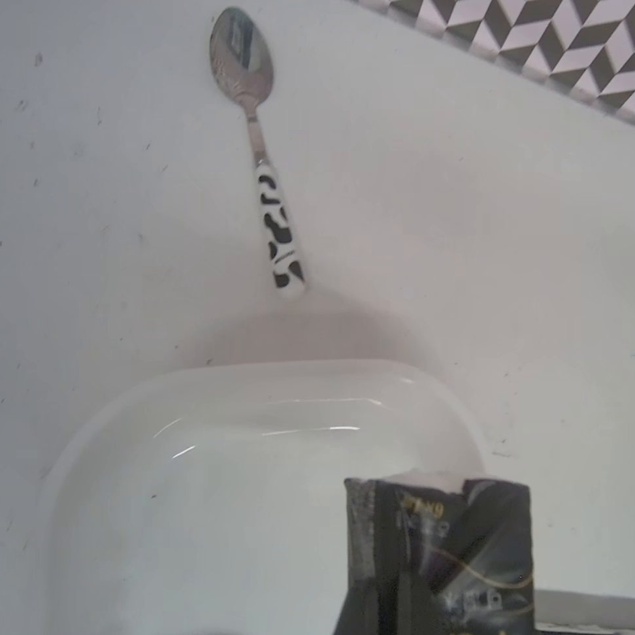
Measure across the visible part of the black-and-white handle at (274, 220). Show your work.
Physical size: about 8.6 cm
Edge pixels: (260, 162), (294, 297)
Size in pixels = sqrt((294 - 260)^2 + (297 - 162)^2) = 139 px
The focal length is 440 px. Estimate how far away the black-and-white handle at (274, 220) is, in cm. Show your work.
Depth = focal length * physical size / size in pixels = 440 * 8.6 / 139 = 27.2 cm
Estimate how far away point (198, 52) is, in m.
0.292
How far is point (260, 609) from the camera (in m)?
0.204
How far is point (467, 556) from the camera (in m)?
0.096
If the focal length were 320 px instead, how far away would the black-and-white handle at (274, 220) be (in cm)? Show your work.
Depth = focal length * physical size / size in pixels = 320 * 8.6 / 139 = 19.8 cm
